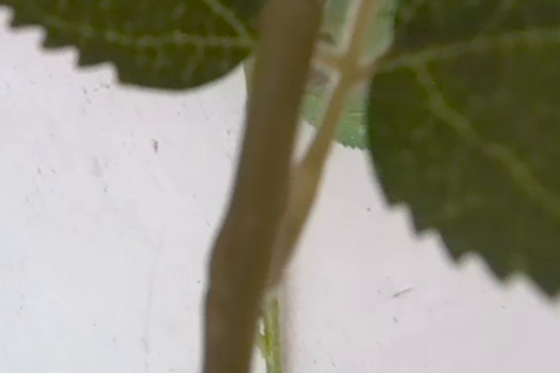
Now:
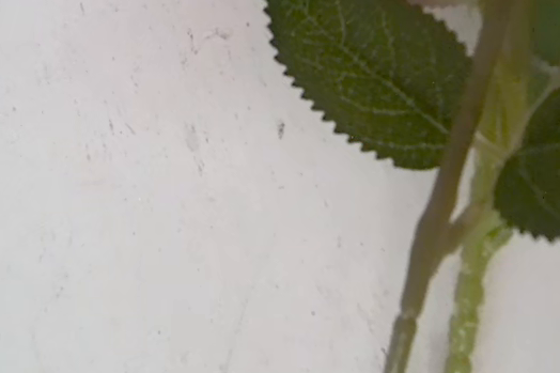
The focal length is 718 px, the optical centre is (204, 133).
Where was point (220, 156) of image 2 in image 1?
[117, 176]
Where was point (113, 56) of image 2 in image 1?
[34, 118]
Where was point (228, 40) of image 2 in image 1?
[110, 88]
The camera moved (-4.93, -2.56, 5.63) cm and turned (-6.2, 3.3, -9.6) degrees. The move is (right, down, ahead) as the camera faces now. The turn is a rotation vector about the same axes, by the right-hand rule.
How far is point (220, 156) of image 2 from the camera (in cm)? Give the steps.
Same point in image 1: (117, 176)
Lens distortion: small
Corrected for the turn = (117, 176) rotated by (6.2, -3.3, 9.6) degrees = (75, 80)
Shift in x = 75 - 220 = -145 px
Pixels from centre = 75 - 204 = -129 px
Depth = (focal length * move right - pixels from centre * move ahead) / shift = (718 * (-4.93) - (-129) * 5.63) / (-145) = (-3539.74 - (-726.27)) / (-145) = -2813.47 / (-145) = 19.4 cm
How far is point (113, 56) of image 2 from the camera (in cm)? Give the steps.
Same point in image 1: (34, 118)
Lens distortion: small
Corrected for the turn = (34, 118) rotated by (6.2, -3.3, 9.6) degrees = (-1, 7)
Shift in x = -1 - 113 = -114 px
Pixels from centre = -1 - 204 = -205 px
Depth = (focal length * move right - pixels from centre * move ahead) / shift = (718 * (-4.93) - (-205) * 5.63) / (-114) = (-3539.74 - (-1154.15)) / (-114) = -2385.59 / (-114) = 20.9 cm
